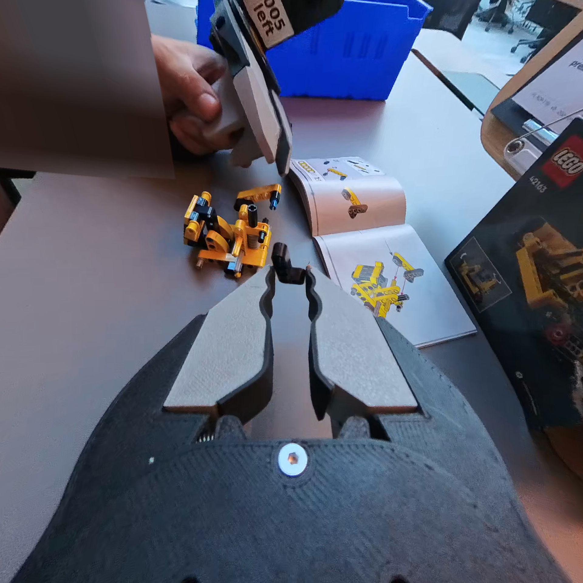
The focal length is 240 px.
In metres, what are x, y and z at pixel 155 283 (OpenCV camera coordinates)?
(-0.106, -0.006, 0.191)

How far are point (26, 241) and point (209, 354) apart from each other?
0.764 feet

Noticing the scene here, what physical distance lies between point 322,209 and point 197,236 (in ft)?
0.370

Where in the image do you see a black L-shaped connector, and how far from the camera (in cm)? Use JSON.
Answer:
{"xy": [285, 265], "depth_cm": 13.2}

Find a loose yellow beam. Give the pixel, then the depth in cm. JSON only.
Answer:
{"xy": [260, 196], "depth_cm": 20.1}

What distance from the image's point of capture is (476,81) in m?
0.477

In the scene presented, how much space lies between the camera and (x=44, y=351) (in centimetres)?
15.8

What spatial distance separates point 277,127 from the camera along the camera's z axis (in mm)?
176

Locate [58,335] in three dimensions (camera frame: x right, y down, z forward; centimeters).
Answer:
(-15.6, 3.0, 16.4)

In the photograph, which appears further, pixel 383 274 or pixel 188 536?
pixel 383 274

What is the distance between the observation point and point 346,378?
0.233ft

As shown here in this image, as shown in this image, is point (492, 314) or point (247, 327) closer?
point (247, 327)

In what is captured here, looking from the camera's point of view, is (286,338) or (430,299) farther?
(430,299)

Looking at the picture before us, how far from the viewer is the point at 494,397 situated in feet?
0.556

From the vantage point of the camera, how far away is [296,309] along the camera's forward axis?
0.625 ft

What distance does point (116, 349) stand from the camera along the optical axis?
163 millimetres

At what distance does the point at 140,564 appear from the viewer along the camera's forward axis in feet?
0.123

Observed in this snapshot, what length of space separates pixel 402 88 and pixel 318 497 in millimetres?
579

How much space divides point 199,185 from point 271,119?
11.4 cm

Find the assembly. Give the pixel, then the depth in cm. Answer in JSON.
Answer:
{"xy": [228, 235], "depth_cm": 19.8}
